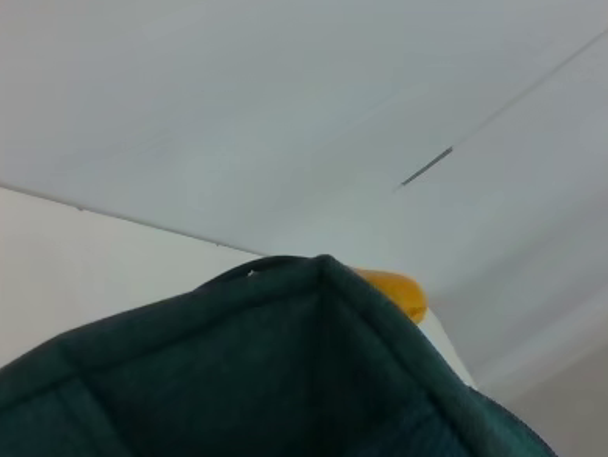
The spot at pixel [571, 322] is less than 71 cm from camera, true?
no
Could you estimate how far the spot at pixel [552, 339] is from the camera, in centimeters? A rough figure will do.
133 cm
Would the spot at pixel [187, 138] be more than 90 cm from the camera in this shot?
no
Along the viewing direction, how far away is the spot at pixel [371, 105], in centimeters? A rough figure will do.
55 cm
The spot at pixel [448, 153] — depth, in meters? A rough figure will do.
0.65 m
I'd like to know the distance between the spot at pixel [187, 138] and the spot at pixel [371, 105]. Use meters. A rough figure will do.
0.11 m
